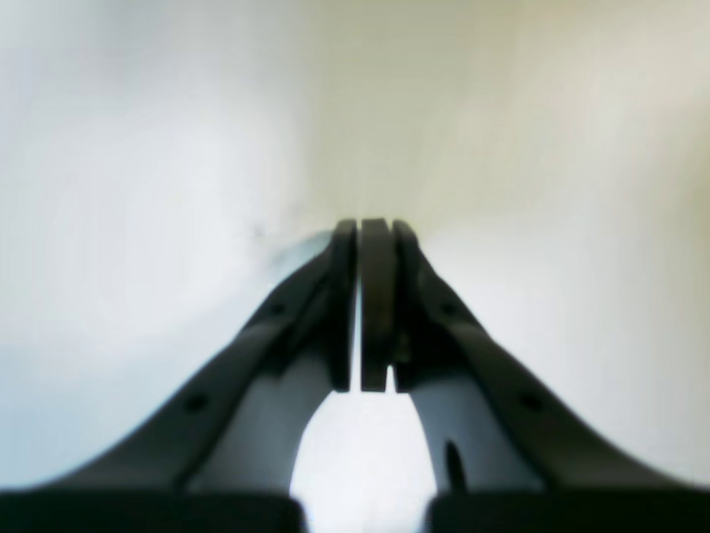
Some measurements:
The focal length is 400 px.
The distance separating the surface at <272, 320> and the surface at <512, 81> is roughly 4 inches.
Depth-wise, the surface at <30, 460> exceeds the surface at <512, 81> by 1 inch.
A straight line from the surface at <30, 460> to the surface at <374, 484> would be 5 inches long.
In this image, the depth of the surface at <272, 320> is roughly 3 inches.
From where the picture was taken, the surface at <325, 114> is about 4 inches away.
